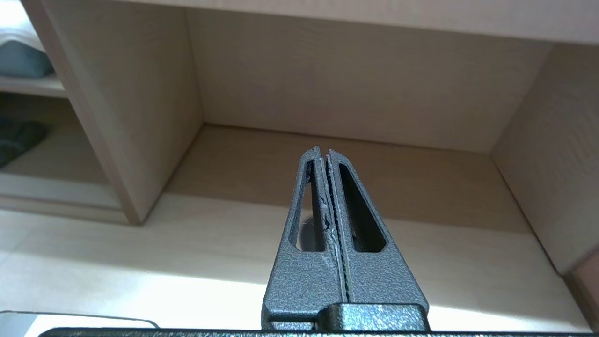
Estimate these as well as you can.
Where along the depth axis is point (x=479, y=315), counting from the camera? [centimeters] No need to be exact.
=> Point (x=479, y=315) sits about 73 cm away.
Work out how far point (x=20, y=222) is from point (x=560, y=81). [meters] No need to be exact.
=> Approximately 1.61 m.
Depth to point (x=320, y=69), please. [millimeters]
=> 1044 mm, roughly.
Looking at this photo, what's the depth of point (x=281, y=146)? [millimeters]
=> Around 1160 mm.
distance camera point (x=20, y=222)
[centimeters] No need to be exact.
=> The camera is 85 cm from point (x=20, y=222).
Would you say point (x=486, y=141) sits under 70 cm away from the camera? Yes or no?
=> No.
